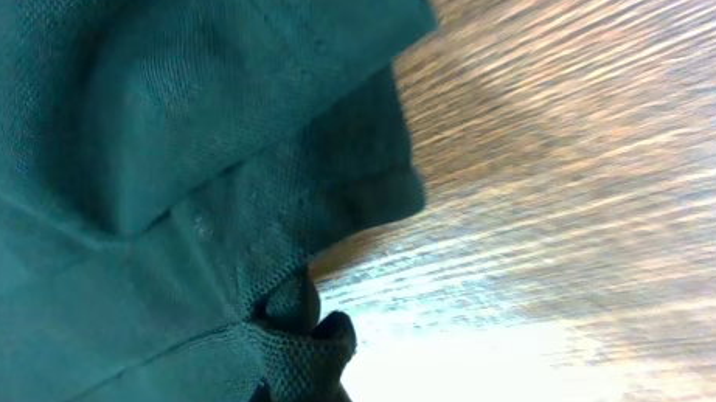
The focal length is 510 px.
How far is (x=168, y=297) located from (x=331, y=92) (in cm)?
8.2

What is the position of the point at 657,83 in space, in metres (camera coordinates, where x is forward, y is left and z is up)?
(0.097, -0.054, 0.021)

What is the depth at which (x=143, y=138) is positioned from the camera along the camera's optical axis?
0.405 feet

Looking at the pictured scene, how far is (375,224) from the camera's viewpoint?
11.6 cm

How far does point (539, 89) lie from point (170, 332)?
4.80 inches

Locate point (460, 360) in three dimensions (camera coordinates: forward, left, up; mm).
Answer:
(130, -26, -41)

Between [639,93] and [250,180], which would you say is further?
[250,180]

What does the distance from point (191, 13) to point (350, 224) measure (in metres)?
0.058

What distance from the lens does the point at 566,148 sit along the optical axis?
106mm

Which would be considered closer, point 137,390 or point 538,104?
point 538,104

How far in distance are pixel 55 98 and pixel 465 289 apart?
0.365ft

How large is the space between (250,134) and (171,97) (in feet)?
0.072

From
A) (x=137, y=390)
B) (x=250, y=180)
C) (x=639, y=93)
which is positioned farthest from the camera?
(x=137, y=390)

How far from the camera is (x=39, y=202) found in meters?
0.135

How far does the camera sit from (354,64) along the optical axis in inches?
4.02

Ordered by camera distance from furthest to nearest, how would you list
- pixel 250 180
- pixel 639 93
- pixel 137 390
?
pixel 137 390
pixel 250 180
pixel 639 93

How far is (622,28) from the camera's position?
96 mm

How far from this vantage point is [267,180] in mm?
116

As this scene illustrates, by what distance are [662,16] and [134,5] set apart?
0.105m

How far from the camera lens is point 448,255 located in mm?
122

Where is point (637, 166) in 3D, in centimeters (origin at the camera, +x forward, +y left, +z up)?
(10.2, -5.4, 0.7)

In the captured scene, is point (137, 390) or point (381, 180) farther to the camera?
point (137, 390)

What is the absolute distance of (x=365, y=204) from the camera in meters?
0.113
